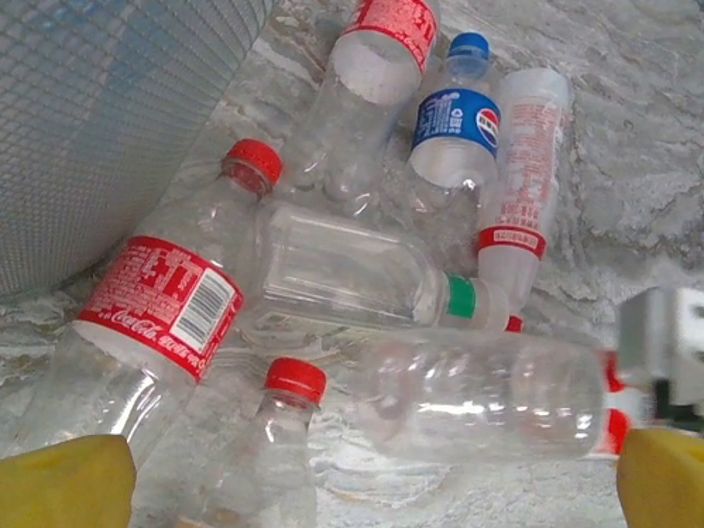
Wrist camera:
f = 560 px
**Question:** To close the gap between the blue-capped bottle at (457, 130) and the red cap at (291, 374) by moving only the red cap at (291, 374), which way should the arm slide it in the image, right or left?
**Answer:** Right

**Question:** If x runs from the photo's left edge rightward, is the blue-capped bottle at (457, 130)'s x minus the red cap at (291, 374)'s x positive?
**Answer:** Yes

